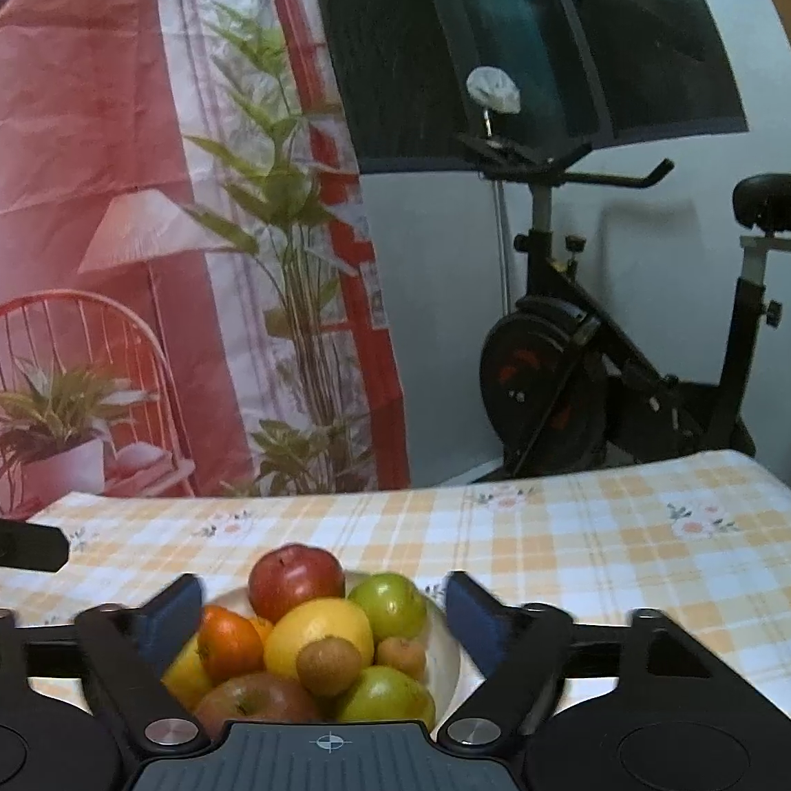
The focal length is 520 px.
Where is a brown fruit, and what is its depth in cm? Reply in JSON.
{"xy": [330, 664], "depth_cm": 21.0}
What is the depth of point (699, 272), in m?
0.967
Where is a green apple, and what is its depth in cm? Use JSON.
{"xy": [383, 695], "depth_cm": 20.6}
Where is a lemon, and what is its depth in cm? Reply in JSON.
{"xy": [322, 617], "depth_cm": 24.9}
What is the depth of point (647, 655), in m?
0.068
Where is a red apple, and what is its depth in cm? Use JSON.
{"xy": [288, 577], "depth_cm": 29.1}
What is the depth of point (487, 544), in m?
0.383
